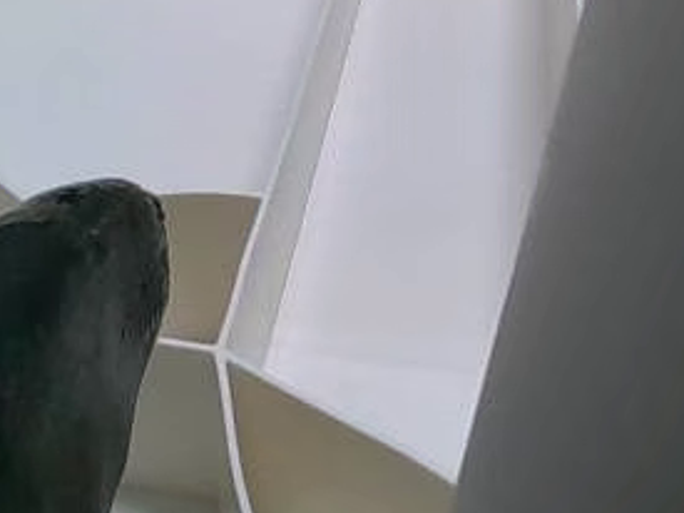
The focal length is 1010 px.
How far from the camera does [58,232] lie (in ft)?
0.271

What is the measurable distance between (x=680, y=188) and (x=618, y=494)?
0.060ft

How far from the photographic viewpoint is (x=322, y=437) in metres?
0.143

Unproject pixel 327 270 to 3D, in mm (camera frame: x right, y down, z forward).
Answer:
(-3, 2, 211)

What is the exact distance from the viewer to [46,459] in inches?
2.89

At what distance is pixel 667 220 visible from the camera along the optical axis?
49 mm

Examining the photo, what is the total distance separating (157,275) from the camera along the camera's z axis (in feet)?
0.325

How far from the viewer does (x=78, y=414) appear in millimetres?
78

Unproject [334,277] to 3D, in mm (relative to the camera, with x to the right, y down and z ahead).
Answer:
(-1, 4, 209)

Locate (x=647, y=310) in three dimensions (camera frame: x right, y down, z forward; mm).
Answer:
(16, 3, 51)

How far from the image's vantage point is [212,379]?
5.61 inches

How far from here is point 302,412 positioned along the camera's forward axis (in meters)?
0.141

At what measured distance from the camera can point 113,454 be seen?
8.8cm
